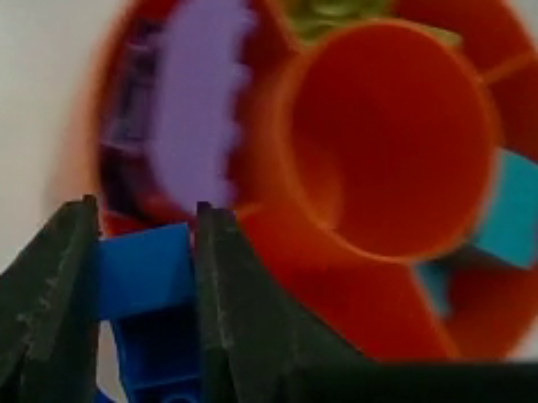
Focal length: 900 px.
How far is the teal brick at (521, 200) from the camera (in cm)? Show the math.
Real size ≈ 3.3 cm
Endpoints: (499, 261), (536, 163)
Size in pixels = √((536 - 499)² + (261 - 163)²) = 105 px
Distance from the camera = focal length × real size / size in pixels = 900 × 3.3 / 105 = 28.3 cm
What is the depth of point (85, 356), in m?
0.086
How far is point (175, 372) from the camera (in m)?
0.081
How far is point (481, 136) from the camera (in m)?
0.237
